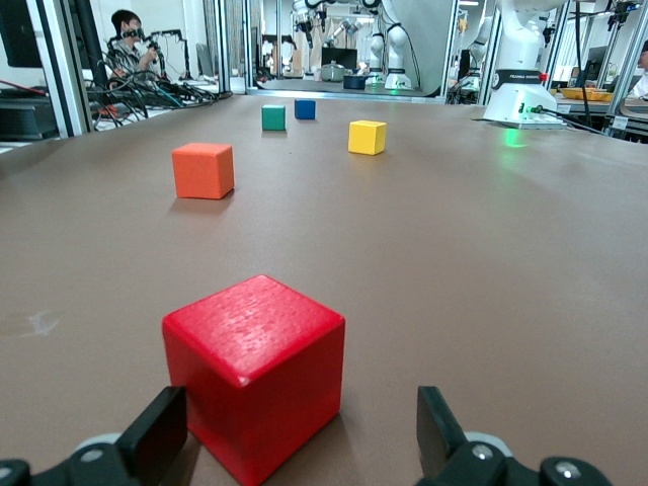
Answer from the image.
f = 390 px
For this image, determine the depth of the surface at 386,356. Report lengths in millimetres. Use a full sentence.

The distance between the lens and the surface at 386,356 is 197 millimetres.

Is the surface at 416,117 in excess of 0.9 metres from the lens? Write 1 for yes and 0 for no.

1

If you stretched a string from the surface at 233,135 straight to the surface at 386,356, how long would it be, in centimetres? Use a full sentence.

A straight line from the surface at 233,135 to the surface at 386,356 would be 69.7 centimetres long.

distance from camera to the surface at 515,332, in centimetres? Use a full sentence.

In camera coordinates, the surface at 515,332 has a depth of 22.1 centimetres.

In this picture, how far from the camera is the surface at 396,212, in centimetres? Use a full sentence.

The z-distance from the camera to the surface at 396,212 is 40.0 centimetres.

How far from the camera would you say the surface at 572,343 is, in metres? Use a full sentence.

The camera is separated from the surface at 572,343 by 0.213 metres.

